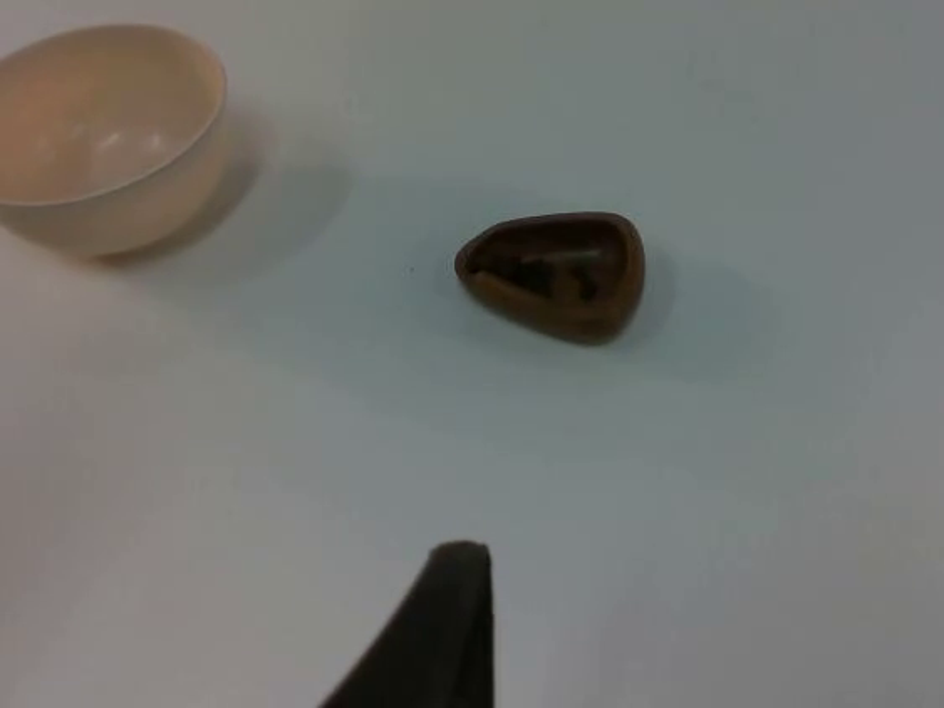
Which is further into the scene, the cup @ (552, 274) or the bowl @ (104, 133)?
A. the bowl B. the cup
A
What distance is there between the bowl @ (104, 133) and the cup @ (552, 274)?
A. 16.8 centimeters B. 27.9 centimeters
B
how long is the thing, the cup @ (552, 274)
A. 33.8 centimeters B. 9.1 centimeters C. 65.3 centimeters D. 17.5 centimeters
B
